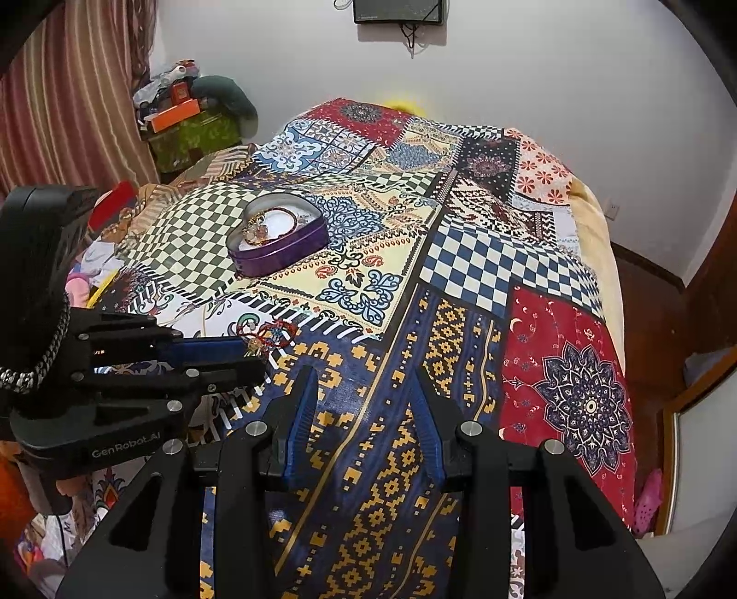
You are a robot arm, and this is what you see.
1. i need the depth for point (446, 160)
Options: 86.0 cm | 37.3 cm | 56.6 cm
56.6 cm
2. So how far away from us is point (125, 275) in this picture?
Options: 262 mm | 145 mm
262 mm
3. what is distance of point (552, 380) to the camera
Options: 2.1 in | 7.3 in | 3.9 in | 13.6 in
7.3 in
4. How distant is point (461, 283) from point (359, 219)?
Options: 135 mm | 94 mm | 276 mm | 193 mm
135 mm
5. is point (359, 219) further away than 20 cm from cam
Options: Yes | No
Yes
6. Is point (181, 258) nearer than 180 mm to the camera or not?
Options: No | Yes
No
